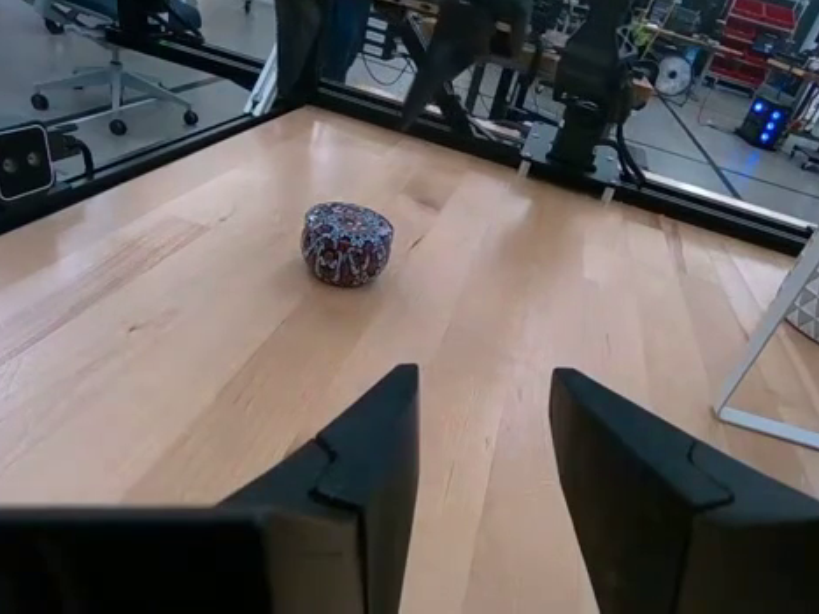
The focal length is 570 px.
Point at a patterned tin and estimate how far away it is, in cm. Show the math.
Position in the image: (348, 242)
Edge pixels: (302, 239), (389, 251)
Span in pixels = √((389 - 302)² + (251 - 239)²) = 88 px
Physical span ≈ 5.8 cm
Distance = focal length × physical span / span in pixels = 570 × 5.8 / 88 = 37.6 cm
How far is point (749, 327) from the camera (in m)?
0.49
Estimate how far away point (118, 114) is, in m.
2.60
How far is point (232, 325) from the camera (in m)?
0.33
